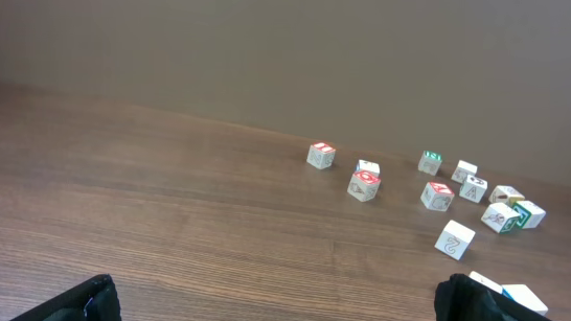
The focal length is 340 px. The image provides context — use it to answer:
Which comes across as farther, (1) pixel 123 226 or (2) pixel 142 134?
(2) pixel 142 134

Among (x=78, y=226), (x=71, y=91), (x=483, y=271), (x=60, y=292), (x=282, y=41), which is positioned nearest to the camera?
(x=60, y=292)

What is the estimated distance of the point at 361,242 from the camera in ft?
1.275

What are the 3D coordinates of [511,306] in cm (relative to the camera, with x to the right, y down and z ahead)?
(4.9, 3.2, 7.2)

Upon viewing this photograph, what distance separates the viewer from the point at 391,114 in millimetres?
602

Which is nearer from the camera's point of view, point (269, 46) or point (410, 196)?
point (410, 196)

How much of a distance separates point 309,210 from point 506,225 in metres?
0.279

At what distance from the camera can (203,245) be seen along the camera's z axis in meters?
0.334

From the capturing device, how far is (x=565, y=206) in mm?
589

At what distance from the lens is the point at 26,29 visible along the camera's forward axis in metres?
0.547

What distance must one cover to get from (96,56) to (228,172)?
1.045 ft

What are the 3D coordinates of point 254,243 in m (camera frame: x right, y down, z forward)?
(-0.032, 0.086, 0.351)

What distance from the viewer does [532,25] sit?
530mm

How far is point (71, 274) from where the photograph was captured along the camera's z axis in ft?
0.899

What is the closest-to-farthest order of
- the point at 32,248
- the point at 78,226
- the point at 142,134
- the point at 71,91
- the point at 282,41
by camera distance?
the point at 32,248
the point at 78,226
the point at 142,134
the point at 282,41
the point at 71,91

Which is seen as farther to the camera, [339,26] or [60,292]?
[339,26]

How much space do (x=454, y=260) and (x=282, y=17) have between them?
419mm

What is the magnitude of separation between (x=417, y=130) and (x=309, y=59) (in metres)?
0.235

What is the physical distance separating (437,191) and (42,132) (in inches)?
21.59

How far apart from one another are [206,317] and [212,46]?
427mm

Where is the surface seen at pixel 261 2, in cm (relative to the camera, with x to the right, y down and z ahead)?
(-3.6, -24.0, 52.3)

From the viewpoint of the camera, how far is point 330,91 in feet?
1.923

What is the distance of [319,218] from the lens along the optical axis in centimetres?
41.4
